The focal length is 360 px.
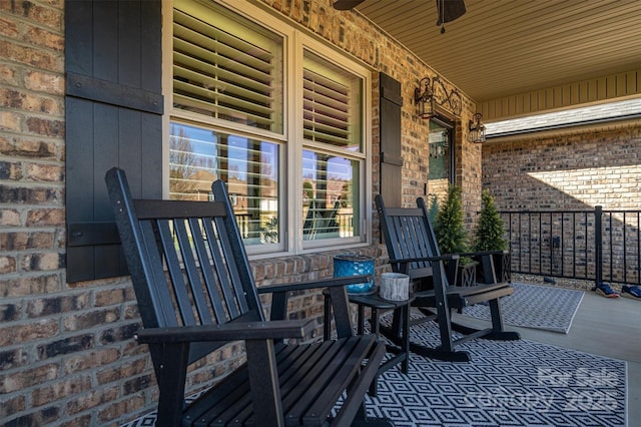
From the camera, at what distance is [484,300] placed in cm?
243

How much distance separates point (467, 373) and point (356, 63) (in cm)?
260

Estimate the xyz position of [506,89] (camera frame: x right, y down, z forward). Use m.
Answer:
(2.57, -1.71, 5.00)

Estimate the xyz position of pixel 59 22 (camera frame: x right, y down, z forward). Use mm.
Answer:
(-1050, -768, 1451)

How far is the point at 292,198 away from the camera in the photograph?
2.61m

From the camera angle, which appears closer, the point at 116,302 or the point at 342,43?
the point at 116,302

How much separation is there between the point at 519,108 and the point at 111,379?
5.66m

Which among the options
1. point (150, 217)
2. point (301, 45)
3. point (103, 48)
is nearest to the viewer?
point (150, 217)

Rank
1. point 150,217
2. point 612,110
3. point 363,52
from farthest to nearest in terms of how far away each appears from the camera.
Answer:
1. point 612,110
2. point 363,52
3. point 150,217

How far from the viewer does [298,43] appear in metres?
2.66

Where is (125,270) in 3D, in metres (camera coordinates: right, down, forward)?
(-0.88, 0.26, 1.63)

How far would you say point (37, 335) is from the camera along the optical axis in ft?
4.55

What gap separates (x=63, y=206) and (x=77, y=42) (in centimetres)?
67

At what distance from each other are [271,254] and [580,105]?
4681 mm

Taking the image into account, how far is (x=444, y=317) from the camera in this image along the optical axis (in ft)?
7.61

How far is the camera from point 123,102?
1.60 metres

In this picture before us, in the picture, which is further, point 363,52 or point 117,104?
point 363,52

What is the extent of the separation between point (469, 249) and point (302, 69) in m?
2.83

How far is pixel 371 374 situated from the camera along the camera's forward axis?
1.21 meters

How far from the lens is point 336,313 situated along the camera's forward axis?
4.96ft

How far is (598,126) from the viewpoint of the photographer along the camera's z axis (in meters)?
6.46

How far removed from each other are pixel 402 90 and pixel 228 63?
210 centimetres

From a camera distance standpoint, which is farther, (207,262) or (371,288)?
(371,288)
